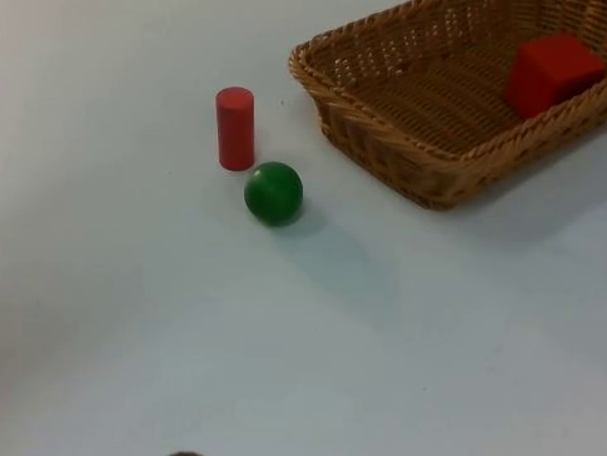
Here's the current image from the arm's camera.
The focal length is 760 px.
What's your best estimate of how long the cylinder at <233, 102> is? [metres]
0.063 m
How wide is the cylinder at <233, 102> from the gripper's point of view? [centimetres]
2.7 cm
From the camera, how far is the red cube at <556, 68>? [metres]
0.592 m
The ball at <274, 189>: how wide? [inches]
1.6 in
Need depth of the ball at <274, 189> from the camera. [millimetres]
545 mm
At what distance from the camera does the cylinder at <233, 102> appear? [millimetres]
575 mm
